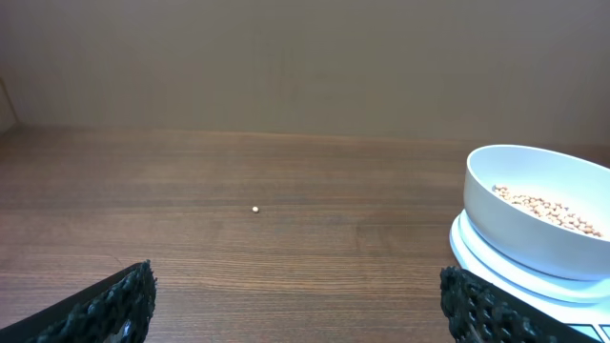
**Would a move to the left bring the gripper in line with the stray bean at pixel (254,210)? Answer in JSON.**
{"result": true}

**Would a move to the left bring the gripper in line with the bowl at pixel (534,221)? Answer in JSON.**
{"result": false}

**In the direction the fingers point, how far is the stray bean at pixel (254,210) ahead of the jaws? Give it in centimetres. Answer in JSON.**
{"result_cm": 26.5}

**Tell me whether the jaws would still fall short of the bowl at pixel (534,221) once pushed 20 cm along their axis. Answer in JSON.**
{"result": false}

